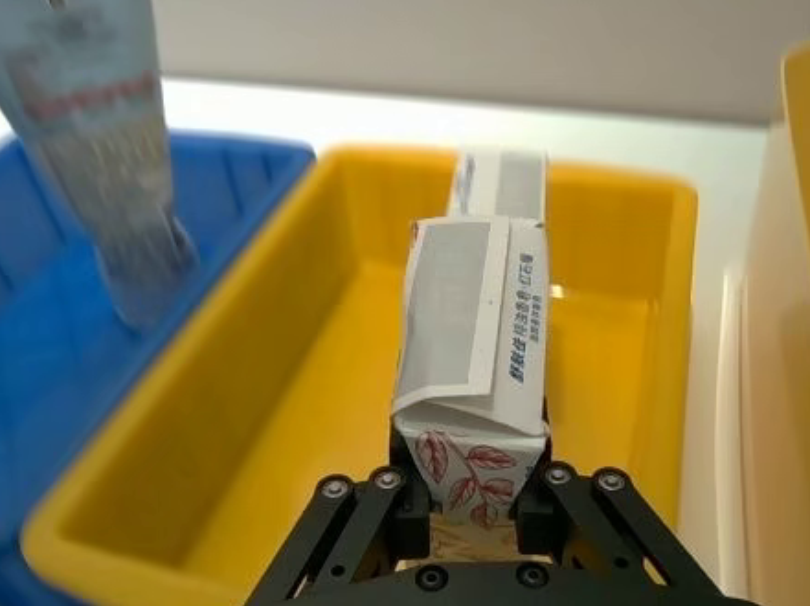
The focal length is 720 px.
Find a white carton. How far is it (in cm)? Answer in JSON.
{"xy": [469, 388], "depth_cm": 15.0}
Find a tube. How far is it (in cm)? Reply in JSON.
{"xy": [54, 30], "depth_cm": 25.4}
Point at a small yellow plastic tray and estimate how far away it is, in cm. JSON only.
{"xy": [265, 399], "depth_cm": 30.4}
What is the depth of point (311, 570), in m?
0.14
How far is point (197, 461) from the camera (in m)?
0.26
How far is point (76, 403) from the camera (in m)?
0.32
